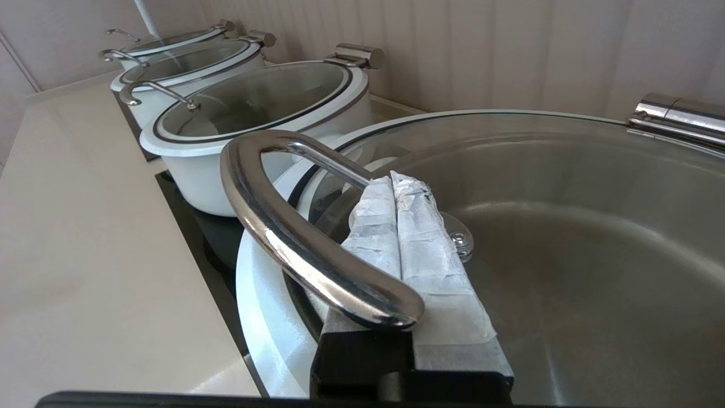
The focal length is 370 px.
Query: Tell me how far into the scene the spot at pixel 585,229 sits, measured from the camera. Give it in inches.
Result: The spot at pixel 585,229 sits about 11.4 in away.
Query: Checking: how far is the spot at pixel 232,375 from my camera right now in inches?
Result: Maybe 12.4 in.
Query: How much greater is the camera distance to the spot at pixel 297,57 than to the spot at pixel 619,135 in inches?
Result: Roughly 24.8 in farther from the camera.
